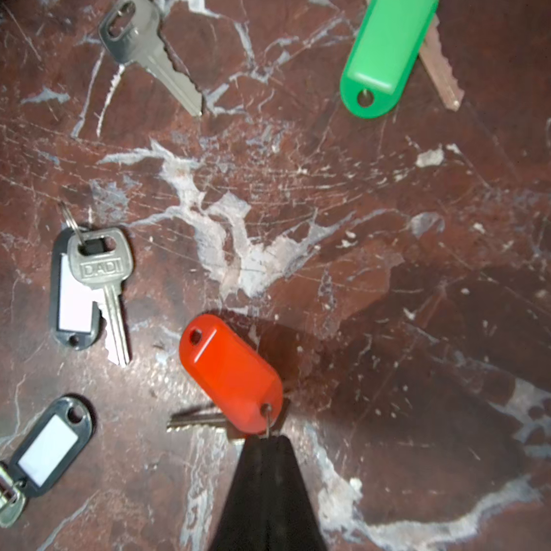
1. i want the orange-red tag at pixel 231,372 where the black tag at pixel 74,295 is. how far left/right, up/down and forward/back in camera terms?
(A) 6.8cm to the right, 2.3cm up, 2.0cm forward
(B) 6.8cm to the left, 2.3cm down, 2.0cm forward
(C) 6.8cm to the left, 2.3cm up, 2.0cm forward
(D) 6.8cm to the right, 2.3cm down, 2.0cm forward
C
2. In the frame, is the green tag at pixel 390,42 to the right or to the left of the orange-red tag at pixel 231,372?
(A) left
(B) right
B
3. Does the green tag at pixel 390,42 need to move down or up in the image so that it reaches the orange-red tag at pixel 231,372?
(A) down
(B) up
A
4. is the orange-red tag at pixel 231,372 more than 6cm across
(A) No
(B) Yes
A
